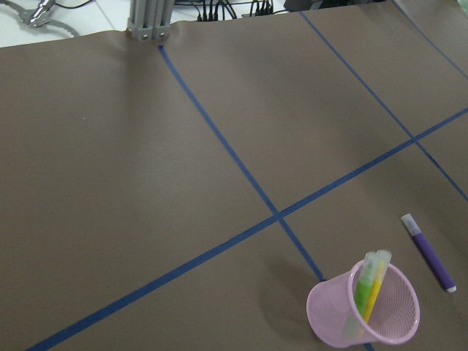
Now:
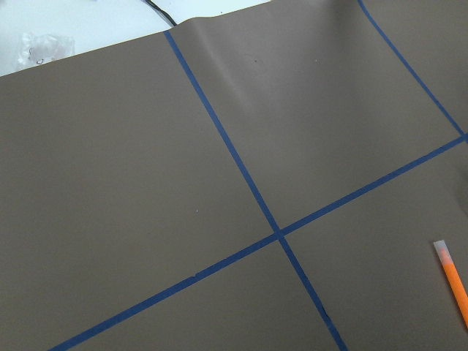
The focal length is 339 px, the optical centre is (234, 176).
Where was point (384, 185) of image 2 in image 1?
[154, 293]
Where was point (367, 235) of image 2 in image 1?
out of view
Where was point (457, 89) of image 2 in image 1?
[274, 156]
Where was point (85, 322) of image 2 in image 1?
out of view
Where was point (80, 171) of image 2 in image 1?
out of view
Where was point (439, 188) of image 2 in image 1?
[236, 290]
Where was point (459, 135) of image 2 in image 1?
[271, 214]
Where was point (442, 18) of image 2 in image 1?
[266, 76]
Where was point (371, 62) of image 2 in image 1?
[168, 122]
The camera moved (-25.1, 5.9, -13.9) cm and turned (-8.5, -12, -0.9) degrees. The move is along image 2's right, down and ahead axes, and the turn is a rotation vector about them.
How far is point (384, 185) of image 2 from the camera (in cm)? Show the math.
Match in image 1: (154, 293)
Lens distortion: small
With the camera's turn undone = (154, 293) rotated by (8.5, 12, 0.9) degrees = (227, 236)
Parallax in x = 227 - 384 = -157 px
Pixels from centre = 227 - 234 = -7 px
Depth = (focal length * move right - pixels from centre * move ahead) / parallax = (339 * (-25.1) - (-7) * (-13.9)) / (-157) = (-8508.9 - 97.3) / (-157) = -8606.2 / (-157) = 54.8 cm
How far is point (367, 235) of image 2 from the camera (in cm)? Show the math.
Match in image 1: out of view, so can't triangulate
Depth ~ 51.4 cm
